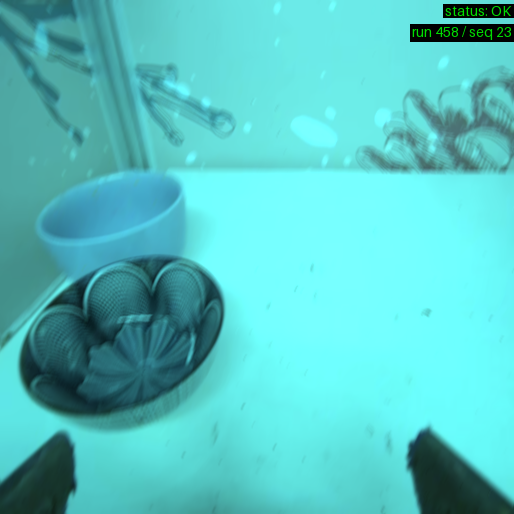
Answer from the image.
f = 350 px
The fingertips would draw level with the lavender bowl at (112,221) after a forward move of 0.25 m.
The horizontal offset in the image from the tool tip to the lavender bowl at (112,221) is 0.12 m left.
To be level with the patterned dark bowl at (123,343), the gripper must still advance 0.13 m.
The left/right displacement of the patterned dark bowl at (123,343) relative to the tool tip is 0.08 m left.
